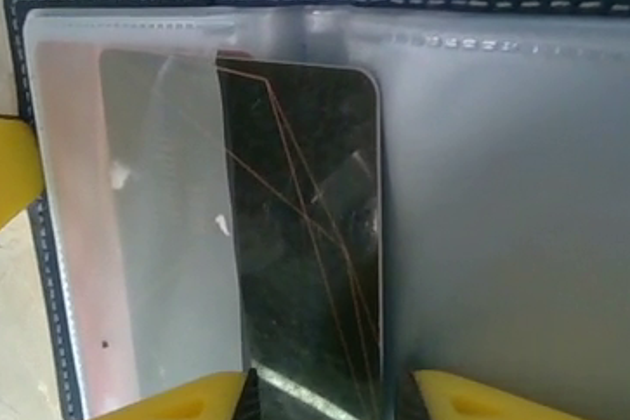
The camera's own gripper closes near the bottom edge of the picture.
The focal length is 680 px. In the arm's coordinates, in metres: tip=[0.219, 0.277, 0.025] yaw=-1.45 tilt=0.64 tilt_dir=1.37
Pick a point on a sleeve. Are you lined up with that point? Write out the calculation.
Sleeve: pixel (143, 252)
Going straight down, the gripper lands at: (371, 367)
Error right in the picture ≈ -0.055 m
Error up in the picture ≈ 0.004 m
Picture right, in the arm's axes = (cos(yaw), sin(yaw)) = (cos(-1.45), sin(-1.45)) = (0.121, -0.993)
Picture up, in the arm's axes = (-sin(yaw), cos(yaw)) = (0.993, 0.121)
Move = error right × picture right + error up × picture up = -0.055 × (0.121, -0.993) + 0.004 × (0.993, 0.121) = (-0.003, 0.055) m
New position = tip + move = (0.219, 0.277) + (-0.003, 0.055) = (0.216, 0.332) m
Distance to move = √((-0.003)² + 0.055²) = 0.055 m
Lined up (within 0.02 m)? 0.055 ≥ 0.02, so no
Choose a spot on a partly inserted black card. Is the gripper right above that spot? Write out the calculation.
Partly inserted black card: pixel (311, 200)
Going straight down, the gripper lands at: (371, 367)
Error right in the picture ≈ -0.011 m
Error up in the picture ≈ 0.025 m
Picture right, in the arm's axes = (cos(yaw), sin(yaw)) = (cos(-1.45), sin(-1.45)) = (0.121, -0.993)
Picture up, in the arm's axes = (-sin(yaw), cos(yaw)) = (0.993, 0.121)
Move = error right × picture right + error up × picture up = -0.011 × (0.121, -0.993) + 0.025 × (0.993, 0.121) = (0.023, 0.014) m
New position = tip + move = (0.219, 0.277) + (0.023, 0.014) = (0.242, 0.291) m
Distance to move = √(0.023² + 0.014²) = 0.027 m
Lined up (within 0.02 m)? 0.027 ≥ 0.02, so no
